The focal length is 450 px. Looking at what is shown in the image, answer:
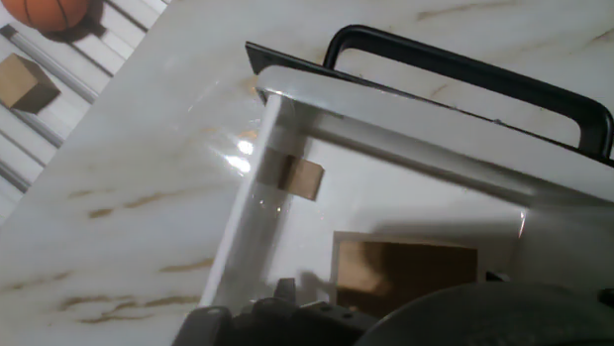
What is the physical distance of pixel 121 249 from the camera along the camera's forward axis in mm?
355

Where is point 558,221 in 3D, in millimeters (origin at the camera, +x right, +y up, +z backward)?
(126, -24, -225)

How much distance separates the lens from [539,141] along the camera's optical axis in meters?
0.164

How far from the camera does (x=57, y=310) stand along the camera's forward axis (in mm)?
355

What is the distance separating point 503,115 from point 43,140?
366 mm

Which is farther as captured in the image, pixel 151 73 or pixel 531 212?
pixel 151 73

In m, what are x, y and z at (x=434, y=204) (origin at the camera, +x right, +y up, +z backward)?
(0.069, -0.017, -0.244)

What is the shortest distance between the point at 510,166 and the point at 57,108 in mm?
343

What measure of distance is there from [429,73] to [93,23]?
10.71 inches

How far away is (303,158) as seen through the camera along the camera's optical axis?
0.806 ft

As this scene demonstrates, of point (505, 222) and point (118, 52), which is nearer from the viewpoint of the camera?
point (505, 222)

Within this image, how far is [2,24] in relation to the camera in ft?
1.191

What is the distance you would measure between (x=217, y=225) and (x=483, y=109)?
229 millimetres

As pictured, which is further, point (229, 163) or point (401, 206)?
point (229, 163)

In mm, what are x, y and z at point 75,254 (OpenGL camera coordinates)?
(-183, -64, -356)

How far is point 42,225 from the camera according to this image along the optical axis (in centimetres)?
35.8

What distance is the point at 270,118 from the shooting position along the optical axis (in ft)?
0.559

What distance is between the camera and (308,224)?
0.245 m

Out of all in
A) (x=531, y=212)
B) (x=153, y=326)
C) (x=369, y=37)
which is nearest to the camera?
(x=369, y=37)

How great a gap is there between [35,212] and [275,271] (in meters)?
0.230

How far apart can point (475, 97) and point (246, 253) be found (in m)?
0.234

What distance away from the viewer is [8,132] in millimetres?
364

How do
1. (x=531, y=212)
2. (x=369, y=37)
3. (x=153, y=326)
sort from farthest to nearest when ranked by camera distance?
(x=153, y=326)
(x=531, y=212)
(x=369, y=37)
